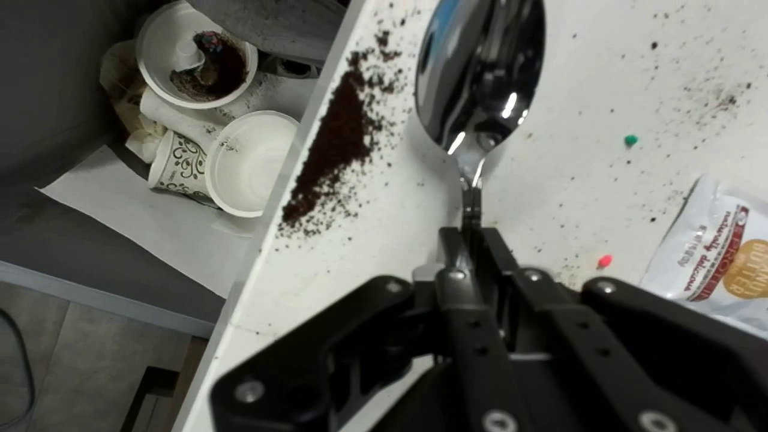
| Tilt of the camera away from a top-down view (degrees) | 24 |
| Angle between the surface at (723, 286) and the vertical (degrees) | 85 |
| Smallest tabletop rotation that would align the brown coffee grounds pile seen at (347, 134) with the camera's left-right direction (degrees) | 64 |
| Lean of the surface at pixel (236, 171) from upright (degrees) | 59 |
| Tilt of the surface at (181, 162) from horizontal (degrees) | 9 |
